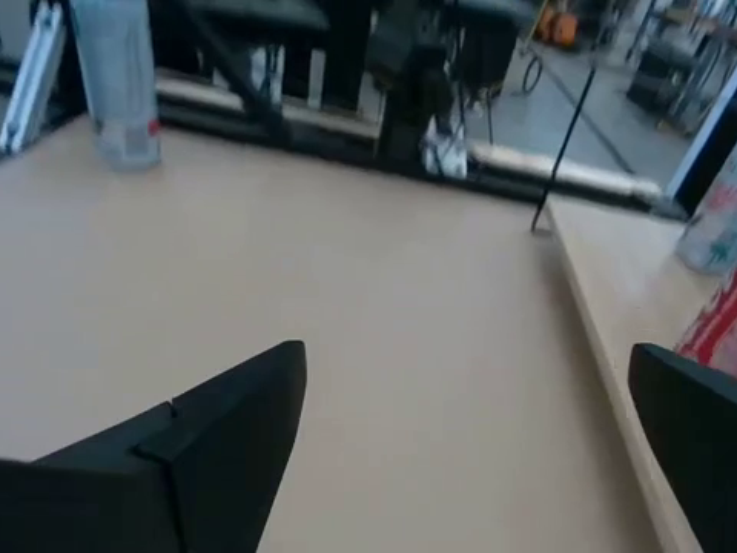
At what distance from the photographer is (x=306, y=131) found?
2.019ft

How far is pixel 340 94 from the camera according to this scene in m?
1.031

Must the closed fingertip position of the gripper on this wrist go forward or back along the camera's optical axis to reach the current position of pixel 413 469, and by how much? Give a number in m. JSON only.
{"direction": "forward", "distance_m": 0.187}

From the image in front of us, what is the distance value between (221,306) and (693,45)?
15.197 feet

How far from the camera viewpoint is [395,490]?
0.924 feet

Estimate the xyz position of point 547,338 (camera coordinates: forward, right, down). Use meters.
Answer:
(0.410, 0.153, 0.053)

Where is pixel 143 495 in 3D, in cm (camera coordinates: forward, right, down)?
(5.7, -2.5, 2.4)

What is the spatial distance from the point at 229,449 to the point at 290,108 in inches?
25.48

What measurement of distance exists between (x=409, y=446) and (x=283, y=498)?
0.265ft

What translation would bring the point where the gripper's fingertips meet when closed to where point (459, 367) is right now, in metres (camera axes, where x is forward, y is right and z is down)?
(0.261, 0.046, 0.049)

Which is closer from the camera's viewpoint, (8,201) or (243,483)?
(243,483)

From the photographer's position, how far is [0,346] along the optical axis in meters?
0.327

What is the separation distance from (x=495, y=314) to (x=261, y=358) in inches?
14.01

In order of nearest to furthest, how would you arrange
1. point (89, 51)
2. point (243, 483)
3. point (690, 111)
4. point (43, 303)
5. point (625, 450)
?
point (243, 483) < point (625, 450) < point (43, 303) < point (89, 51) < point (690, 111)

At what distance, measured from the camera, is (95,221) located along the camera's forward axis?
0.444 metres

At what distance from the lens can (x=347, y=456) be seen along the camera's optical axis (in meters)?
0.296

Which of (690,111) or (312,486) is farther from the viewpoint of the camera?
(690,111)

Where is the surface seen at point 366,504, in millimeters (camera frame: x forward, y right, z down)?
(273, -1, 125)

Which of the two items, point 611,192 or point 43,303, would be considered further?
point 611,192

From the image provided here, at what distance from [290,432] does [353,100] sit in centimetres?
101.0

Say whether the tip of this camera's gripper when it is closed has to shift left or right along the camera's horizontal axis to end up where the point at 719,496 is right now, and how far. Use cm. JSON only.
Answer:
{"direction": "right", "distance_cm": 3.3}

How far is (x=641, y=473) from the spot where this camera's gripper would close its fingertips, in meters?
0.231

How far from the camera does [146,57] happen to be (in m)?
0.468

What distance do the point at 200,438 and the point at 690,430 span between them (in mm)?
78

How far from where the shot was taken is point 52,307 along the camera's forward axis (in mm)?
358

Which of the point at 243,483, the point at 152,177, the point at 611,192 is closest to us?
the point at 243,483

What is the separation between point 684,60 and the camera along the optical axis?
3.732 metres
